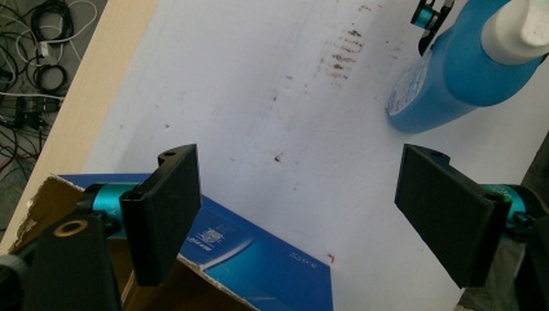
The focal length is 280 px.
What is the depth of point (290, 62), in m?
0.355
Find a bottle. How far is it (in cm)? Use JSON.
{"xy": [479, 64], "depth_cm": 16.4}
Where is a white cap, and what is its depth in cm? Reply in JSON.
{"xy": [515, 31], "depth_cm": 13.6}
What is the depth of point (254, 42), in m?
0.364
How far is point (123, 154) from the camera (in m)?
0.384
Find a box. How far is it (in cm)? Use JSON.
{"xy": [241, 271], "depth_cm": 21.9}
